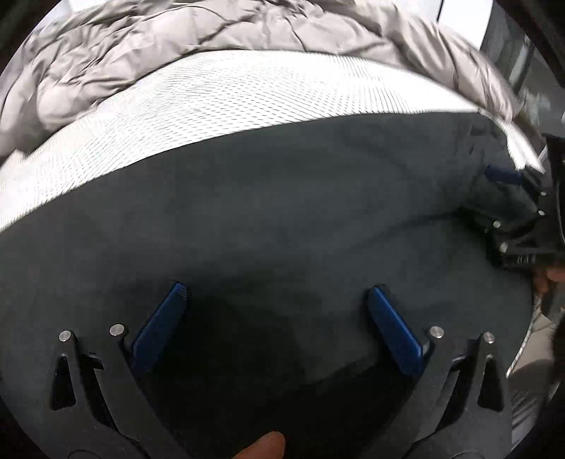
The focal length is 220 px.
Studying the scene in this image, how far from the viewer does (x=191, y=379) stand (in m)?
0.084

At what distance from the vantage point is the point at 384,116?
0.653 feet

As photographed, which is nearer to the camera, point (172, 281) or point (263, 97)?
point (172, 281)

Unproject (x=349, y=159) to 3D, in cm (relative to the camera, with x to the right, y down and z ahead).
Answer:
(5.8, -5.0, 15.8)

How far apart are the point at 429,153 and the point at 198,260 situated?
220 millimetres

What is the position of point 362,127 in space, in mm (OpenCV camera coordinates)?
(83, -93, 184)

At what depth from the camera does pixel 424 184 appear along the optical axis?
14.7 centimetres

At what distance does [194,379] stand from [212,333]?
0.094 ft

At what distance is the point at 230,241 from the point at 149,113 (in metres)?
0.240

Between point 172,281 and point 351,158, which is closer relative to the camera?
point 172,281

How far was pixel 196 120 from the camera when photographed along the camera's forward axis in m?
0.203

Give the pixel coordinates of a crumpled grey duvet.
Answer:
[194, 39]

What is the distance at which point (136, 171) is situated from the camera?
154mm

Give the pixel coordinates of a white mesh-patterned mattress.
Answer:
(219,103)

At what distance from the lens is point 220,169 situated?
151 mm

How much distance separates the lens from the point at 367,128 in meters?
0.184

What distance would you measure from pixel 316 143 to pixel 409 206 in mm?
89

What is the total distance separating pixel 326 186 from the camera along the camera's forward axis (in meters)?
0.142
